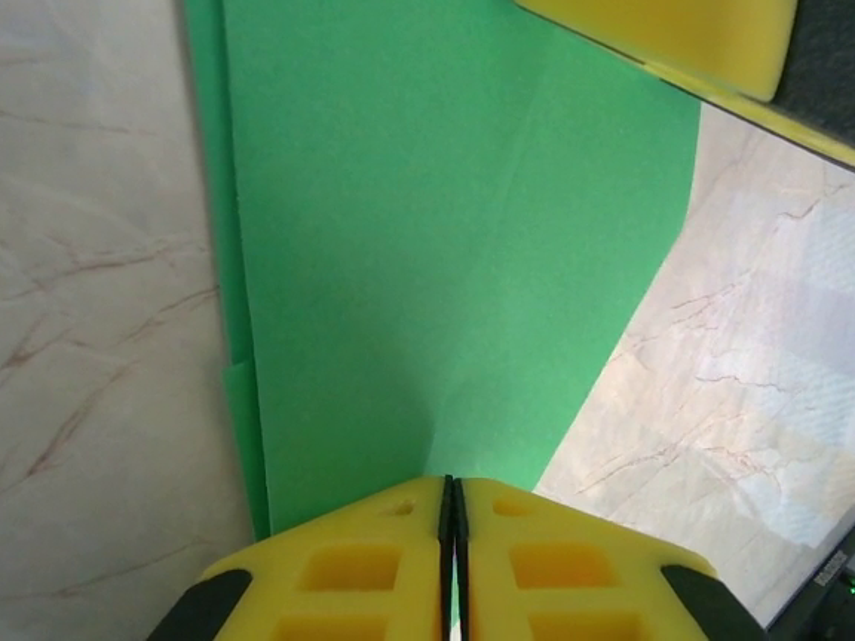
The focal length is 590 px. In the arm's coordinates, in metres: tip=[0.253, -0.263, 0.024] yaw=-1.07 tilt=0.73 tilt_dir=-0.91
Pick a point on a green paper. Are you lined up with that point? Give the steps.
Green paper: at (462, 180)
Going straight down, the gripper lands at: (421, 483)
Gap right in the image ≈ 0.007 m
Gap up in the image ≈ 0.051 m
Image right, in the arm's axes = (cos(yaw), sin(yaw)) = (cos(-1.07), sin(-1.07)) = (0.480, -0.877)
Image up, in the arm's axes = (-sin(yaw), cos(yaw)) = (0.877, 0.480)
Move = gap right · image right + gap up · image up = 0.007 · (0.480, -0.877) + 0.051 · (0.877, 0.480) = (0.048, 0.018) m
New position = tip + move = (0.253, -0.263) + (0.048, 0.018) = (0.301, -0.245) m
Length of the move = √(0.048² + 0.018²) = 0.051 m
Lined up (within 0.02 m)? 0.051 ≥ 0.02, so no
